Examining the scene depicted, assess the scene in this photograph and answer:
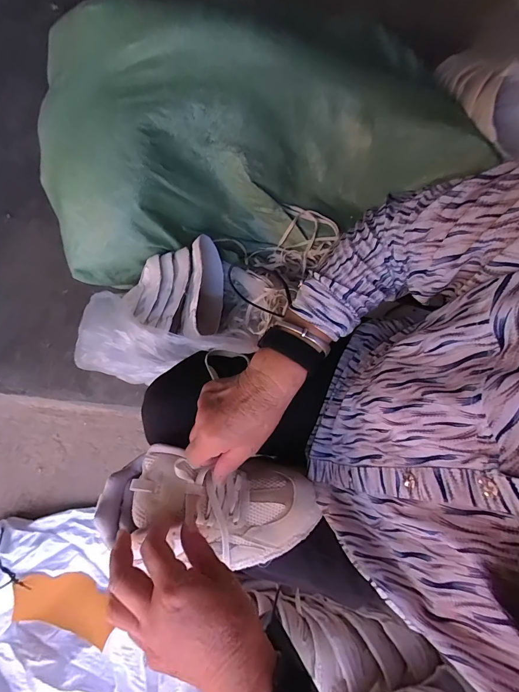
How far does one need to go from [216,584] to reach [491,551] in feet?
0.650

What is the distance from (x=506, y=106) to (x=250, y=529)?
0.952 m

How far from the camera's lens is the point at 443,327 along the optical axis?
258mm

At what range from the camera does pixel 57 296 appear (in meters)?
0.895

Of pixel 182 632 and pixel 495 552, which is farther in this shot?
pixel 182 632

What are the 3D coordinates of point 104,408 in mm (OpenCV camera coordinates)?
(-385, 155, 840)

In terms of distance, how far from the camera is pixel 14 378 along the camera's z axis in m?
0.855

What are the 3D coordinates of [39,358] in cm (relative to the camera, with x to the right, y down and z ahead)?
(-56.8, 3.1, 86.8)

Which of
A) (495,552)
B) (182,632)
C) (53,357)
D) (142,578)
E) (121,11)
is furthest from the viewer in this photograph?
(53,357)

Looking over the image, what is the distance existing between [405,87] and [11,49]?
4.530 ft

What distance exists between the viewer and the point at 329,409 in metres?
0.418

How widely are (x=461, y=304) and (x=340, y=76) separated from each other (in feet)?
2.545

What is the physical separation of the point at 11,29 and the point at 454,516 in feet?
5.984

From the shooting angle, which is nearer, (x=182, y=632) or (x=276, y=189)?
(x=182, y=632)

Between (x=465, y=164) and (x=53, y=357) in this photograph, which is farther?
(x=53, y=357)

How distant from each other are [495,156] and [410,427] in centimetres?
78.2

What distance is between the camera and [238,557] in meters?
0.372

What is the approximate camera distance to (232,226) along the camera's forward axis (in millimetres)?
886

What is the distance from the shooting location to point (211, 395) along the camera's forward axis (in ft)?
1.107

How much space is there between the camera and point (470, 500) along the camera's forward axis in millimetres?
233

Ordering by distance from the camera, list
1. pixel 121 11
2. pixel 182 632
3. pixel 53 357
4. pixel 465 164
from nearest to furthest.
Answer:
1. pixel 182 632
2. pixel 121 11
3. pixel 465 164
4. pixel 53 357

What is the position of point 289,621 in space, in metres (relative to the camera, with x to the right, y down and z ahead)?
(0.051, 0.476, 0.586)

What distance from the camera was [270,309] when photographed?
772 mm
